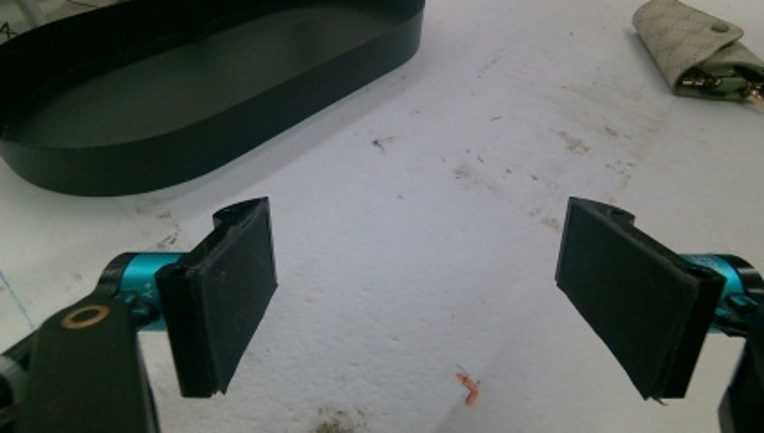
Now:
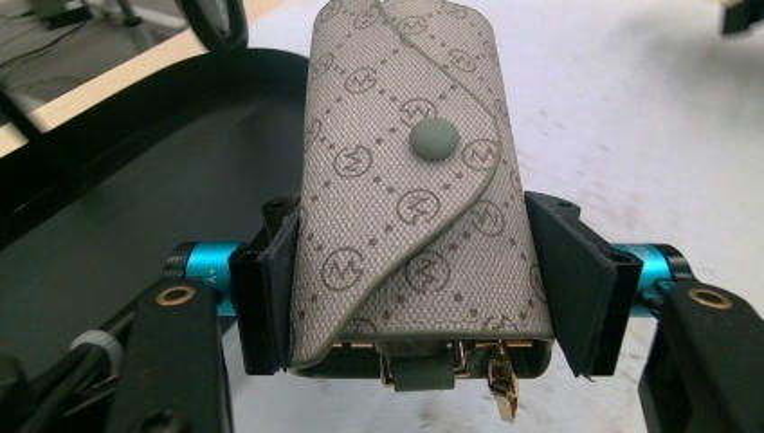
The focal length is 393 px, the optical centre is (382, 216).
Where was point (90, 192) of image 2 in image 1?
[206, 40]
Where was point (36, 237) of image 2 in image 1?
[167, 59]
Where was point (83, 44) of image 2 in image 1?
hidden
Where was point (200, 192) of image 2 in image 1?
[290, 48]
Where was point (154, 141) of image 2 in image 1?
[254, 19]
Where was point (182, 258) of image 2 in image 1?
on the gripper
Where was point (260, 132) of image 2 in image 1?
[337, 22]
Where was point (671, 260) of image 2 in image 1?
on the gripper
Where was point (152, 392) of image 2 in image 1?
on the gripper
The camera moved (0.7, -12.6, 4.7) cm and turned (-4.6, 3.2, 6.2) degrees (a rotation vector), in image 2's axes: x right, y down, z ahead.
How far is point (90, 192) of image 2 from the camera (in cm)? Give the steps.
In image 1: (206, 40)
Lens distortion: small
Corrected for the turn = (206, 40) rotated by (4.6, -3.2, -6.2) degrees = (150, 18)
Disparity in y = 18 - 192 = -174 px
Pixels from centre = 18 - 216 = -198 px
Depth = (focal length × move down - pixels from centre × move ahead) / disparity = (393 × (-12.6) - (-198) × 4.7) / (-174) = (-4951.8 - (-930.6)) / (-174) = -4021.2 / (-174) = 23.1 cm
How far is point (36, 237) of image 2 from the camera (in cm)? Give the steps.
In image 1: (167, 59)
Lens distortion: small
Corrected for the turn = (167, 59) rotated by (4.6, -3.2, -6.2) degrees = (111, 42)
Disparity in y = 42 - 237 = -195 px
Pixels from centre = 42 - 216 = -174 px
Depth = (focal length × move down - pixels from centre × move ahead) / disparity = (393 × (-12.6) - (-174) × 4.7) / (-195) = (-4951.8 - (-817.8)) / (-195) = -4134 / (-195) = 21.2 cm
